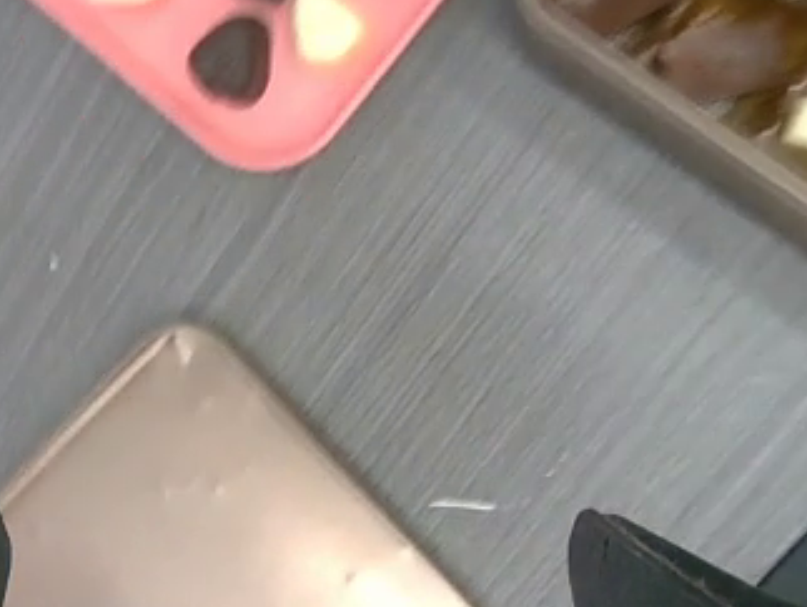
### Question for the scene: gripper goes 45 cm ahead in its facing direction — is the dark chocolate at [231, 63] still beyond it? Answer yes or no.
no

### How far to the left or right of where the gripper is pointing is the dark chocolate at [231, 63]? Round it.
2 cm left

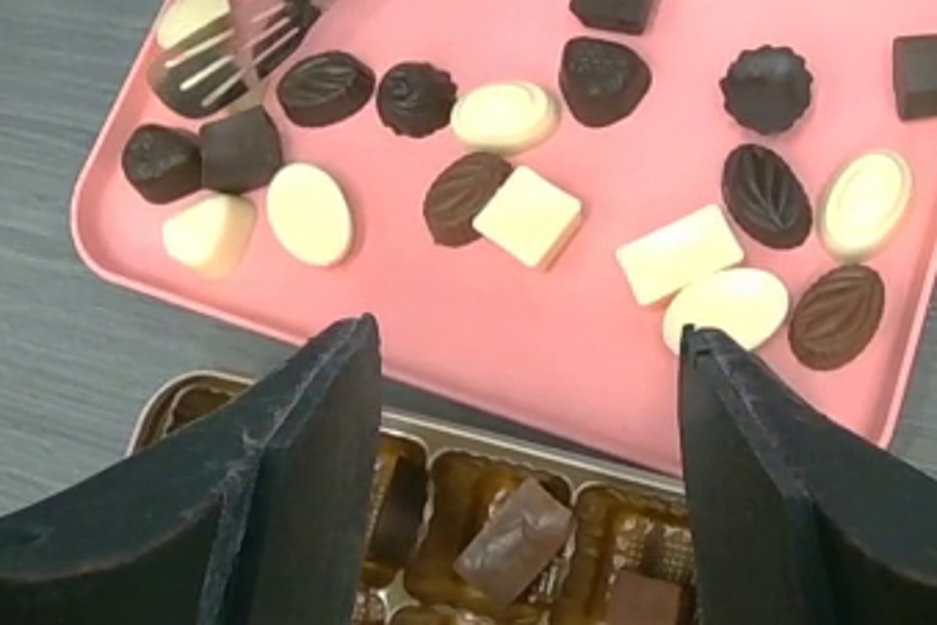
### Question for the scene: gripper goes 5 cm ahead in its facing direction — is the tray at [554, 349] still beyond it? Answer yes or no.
yes

